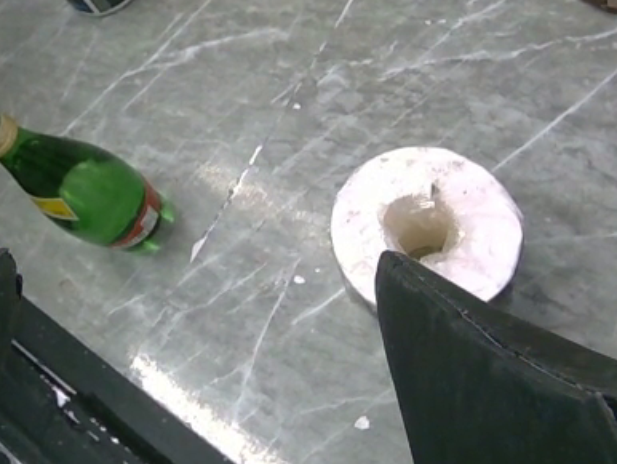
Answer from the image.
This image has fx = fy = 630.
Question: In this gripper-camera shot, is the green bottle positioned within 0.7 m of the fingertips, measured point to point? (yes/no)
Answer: yes

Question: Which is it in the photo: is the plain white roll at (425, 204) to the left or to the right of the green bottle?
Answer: right

